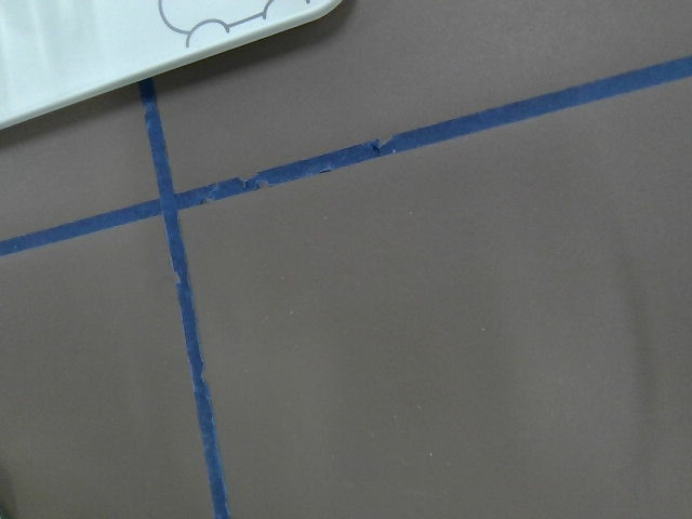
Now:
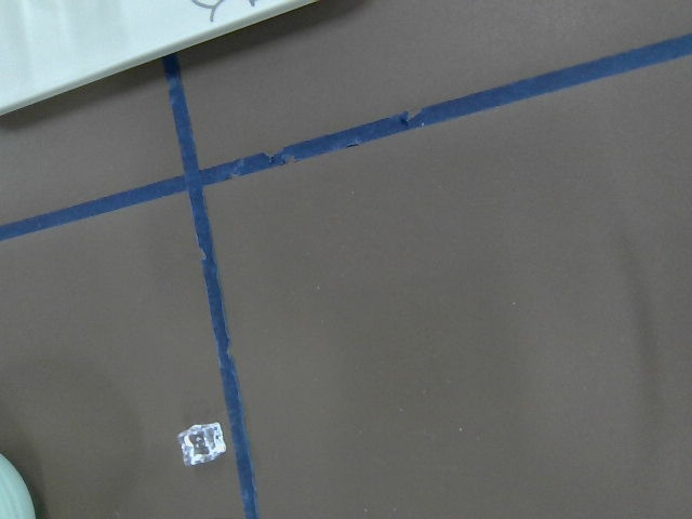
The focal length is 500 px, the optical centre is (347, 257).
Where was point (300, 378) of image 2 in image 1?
[273, 403]
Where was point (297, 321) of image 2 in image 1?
[271, 346]
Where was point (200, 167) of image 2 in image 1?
[175, 191]
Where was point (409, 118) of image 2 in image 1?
[380, 145]
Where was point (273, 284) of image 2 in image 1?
[246, 309]
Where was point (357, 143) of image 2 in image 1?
[329, 169]
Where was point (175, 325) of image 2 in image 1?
[150, 349]
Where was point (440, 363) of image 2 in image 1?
[411, 389]
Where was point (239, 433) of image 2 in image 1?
[213, 457]
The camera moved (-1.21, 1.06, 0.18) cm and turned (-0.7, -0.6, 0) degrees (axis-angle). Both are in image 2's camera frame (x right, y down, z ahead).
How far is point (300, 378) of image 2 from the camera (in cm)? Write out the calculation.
Match in image 1: (273, 403)
Lens distortion: small
Corrected for the turn = (273, 403) rotated by (0.7, 0.6, 0) degrees = (279, 396)
Parallax in x = 279 - 300 = -21 px
Pixels from centre = 279 - 347 = -68 px
Depth = (focal length * move right - pixels from centre * move ahead) / parallax = (500 * (-1.21) - (-68) * 0.18) / (-21) = (-605 - (-12.24)) / (-21) = -592.76 / (-21) = 28.2 cm
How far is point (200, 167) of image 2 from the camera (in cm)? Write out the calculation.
Match in image 1: (175, 191)
Lens distortion: small
Corrected for the turn = (175, 191) rotated by (0.7, 0.6, 0) degrees = (181, 185)
Parallax in x = 181 - 200 = -19 px
Pixels from centre = 181 - 347 = -166 px
Depth = (focal length * move right - pixels from centre * move ahead) / parallax = (500 * (-1.21) - (-166) * 0.18) / (-19) = (-605 - (-29.88)) / (-19) = -575.12 / (-19) = 30.3 cm
